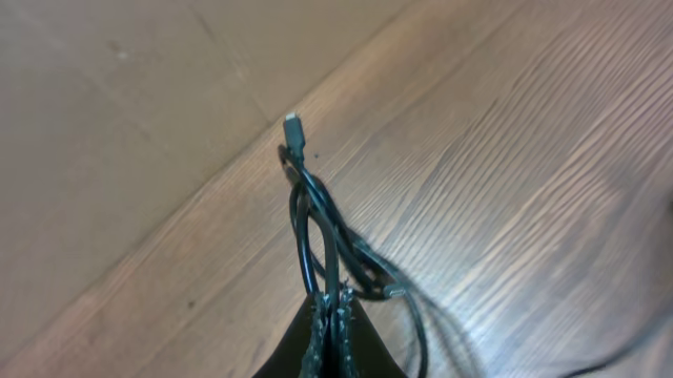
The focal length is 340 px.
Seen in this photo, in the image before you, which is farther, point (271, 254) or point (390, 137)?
point (390, 137)

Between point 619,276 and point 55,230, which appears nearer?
point 619,276

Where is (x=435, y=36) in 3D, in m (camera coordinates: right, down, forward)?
(0.165, -0.258, 0.571)

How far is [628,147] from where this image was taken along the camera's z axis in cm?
40.5

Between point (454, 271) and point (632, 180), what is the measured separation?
0.752ft

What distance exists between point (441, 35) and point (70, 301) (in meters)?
0.714

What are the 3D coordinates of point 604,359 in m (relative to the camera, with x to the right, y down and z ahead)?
(0.252, 0.161, 0.319)

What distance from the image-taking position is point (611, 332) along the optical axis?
327mm

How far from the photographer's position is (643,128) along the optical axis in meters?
0.412

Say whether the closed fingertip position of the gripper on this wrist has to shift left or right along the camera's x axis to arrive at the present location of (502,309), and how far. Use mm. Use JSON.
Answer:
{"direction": "right", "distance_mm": 175}

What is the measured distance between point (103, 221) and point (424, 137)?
462 millimetres

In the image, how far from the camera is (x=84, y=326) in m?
0.476

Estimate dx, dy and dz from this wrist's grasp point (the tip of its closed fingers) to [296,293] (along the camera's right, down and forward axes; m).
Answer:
(-0.051, 0.095, 0.328)

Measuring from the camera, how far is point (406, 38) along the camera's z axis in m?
0.587

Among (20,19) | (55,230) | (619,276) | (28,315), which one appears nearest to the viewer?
(20,19)

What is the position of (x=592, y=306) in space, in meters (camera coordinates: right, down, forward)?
(0.257, 0.118, 0.341)

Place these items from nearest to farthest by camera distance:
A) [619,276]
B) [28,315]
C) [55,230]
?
1. [619,276]
2. [55,230]
3. [28,315]

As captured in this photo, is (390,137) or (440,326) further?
(390,137)

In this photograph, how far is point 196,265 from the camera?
478 millimetres

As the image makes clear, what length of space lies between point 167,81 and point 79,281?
1.069ft

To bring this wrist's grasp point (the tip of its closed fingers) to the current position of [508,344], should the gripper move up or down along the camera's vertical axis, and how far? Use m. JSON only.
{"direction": "down", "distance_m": 0.124}

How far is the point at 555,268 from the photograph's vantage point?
0.365 meters

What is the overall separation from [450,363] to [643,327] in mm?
184

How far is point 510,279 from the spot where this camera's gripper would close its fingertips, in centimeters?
34.1

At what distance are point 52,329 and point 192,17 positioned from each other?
0.480m

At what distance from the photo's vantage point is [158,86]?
416 millimetres

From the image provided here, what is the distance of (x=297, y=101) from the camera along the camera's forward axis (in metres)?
0.579
